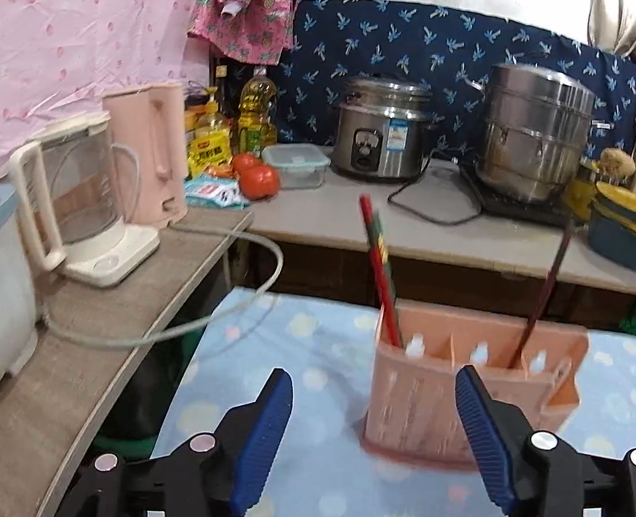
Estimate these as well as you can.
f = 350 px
Report the depth value at point (424, 498). Round it.
Looks like 26 cm.
Estimate how far from the lens point (366, 67) is. Round it.
Point (366, 67) sits about 99 cm away.
How far does point (508, 477) lie from the point of view of this shot? Round it.
The depth is 6 cm.
What's the camera depth reading for point (567, 60)? Round it.
Approximately 79 cm.
Point (341, 331) or point (304, 15): which one is nearer the camera?
I'd say point (341, 331).
